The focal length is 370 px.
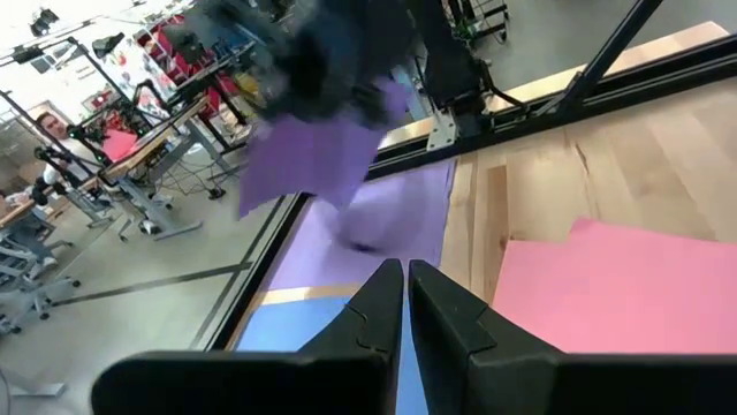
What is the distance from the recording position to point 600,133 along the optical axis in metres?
0.515

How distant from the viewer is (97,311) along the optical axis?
324.1 centimetres

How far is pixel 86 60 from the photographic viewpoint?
400.0cm

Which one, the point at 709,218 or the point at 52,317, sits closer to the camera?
the point at 709,218

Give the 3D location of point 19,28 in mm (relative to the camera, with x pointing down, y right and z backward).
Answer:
(-1820, -3511, -3695)

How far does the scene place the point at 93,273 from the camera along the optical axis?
4.050 metres

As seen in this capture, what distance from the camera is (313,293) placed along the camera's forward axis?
0.545m

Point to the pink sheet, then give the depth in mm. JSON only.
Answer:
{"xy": [623, 287], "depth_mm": 337}

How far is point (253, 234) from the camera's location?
300.0 centimetres

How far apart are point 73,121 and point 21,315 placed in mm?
2076

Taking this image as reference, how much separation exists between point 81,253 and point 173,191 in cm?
160.7

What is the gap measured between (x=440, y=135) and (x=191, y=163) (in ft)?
15.317

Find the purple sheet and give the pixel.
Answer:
(306,161)

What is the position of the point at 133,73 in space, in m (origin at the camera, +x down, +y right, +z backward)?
(-1.543, -2.669, -4.136)

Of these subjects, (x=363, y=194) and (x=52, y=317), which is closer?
(x=363, y=194)

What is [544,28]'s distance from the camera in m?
3.463

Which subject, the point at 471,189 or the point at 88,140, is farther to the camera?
the point at 88,140

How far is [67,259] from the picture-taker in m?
4.641

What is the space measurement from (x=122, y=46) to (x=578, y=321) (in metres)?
5.117
